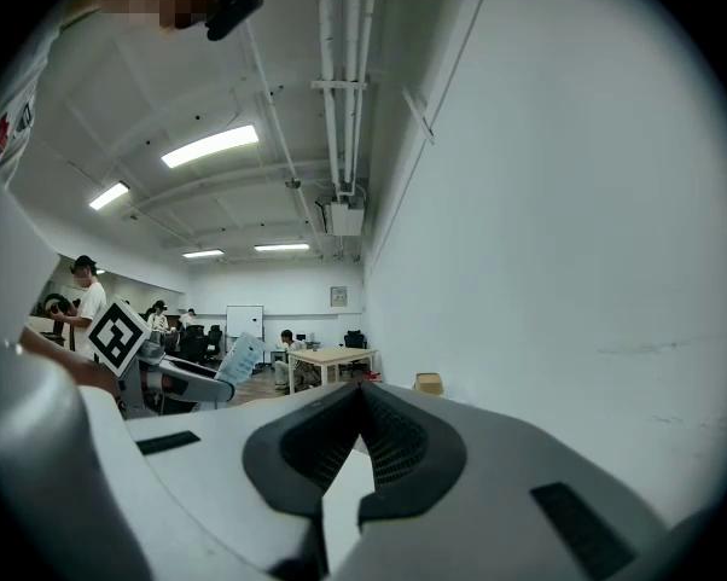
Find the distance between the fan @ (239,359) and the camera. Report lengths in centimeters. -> Approximately 21.1 cm.
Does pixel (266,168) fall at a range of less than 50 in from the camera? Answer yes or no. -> no
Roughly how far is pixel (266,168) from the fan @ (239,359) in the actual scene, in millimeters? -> approx 3114 mm
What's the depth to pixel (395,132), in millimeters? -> 1490 mm, roughly.
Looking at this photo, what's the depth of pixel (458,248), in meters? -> The depth is 0.722 m.
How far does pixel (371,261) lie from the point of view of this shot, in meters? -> Looks like 3.424 m.
